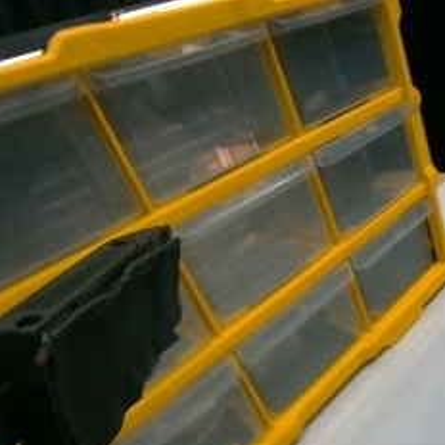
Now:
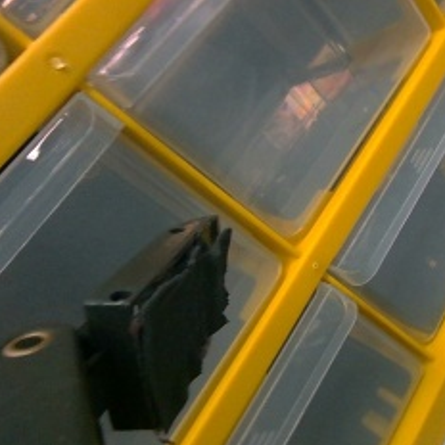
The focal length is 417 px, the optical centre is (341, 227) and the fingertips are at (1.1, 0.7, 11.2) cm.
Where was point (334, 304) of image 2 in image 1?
[228, 369]
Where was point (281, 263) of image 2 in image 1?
[209, 337]
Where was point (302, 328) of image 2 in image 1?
[205, 376]
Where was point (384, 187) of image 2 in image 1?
[277, 317]
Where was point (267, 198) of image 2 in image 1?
[213, 294]
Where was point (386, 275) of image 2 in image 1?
[263, 364]
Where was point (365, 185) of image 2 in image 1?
[268, 311]
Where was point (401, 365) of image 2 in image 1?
[251, 426]
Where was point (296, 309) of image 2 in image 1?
[207, 364]
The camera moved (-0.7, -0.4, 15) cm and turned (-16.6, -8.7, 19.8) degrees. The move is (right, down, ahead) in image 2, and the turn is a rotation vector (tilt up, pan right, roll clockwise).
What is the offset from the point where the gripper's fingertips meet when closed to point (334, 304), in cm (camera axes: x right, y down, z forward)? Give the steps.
In image 1: (228, 369)
Lens distortion: small
Without the rotation = (228, 369) rotated by (16.6, 8.7, -19.8) degrees = (328, 260)
Shift in y = 260 - 304 = -44 px
Pixels from centre = 260 - 227 = 33 px
Depth = (focal length * move down - pixels from centre * move ahead) / shift = (417 * (-0.4) - 33 * 15) / (-44) = (-166.8 - 495) / (-44) = -661.8 / (-44) = 15.0 cm
Right of the camera = (x - centre x) * depth / focal length = (334 - 341) * 15.0 / 417 = -0.3 cm
Down from the camera = (y - centre y) * depth / focal length = (304 - 227) * 15.0 / 417 = 2.8 cm
Offset = (right, down, depth) - fingertips = (-0.3, 2.8, 15.0) - (1.1, 0.7, 11.2) = (-1.4, 2.1, 3.8) cm
Would closing now pinch that exact spot? no
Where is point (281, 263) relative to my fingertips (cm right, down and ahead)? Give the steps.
In image 1: (209, 337)
Lens distortion: small
Without the rotation = (209, 337) rotated by (16.6, 8.7, -19.8) degrees = (301, 239)
Shift in y = 239 - 263 = -24 px
Pixels from centre = 239 - 227 = 12 px
Depth = (focal length * move down - pixels from centre * move ahead) / shift = (417 * (-0.4) - 12 * 15) / (-24) = (-166.8 - 180) / (-24) = -346.8 / (-24) = 14.5 cm
Right of the camera = (x - centre x) * depth / focal length = (281 - 341) * 14.5 / 417 = -2.1 cm
Down from the camera = (y - centre y) * depth / focal length = (263 - 227) * 14.5 / 417 = 1.3 cm
Offset = (right, down, depth) - fingertips = (-2.1, 1.3, 14.5) - (1.1, 0.7, 11.2) = (-3.2, 0.6, 3.3) cm
Would closing now pinch that exact spot? no
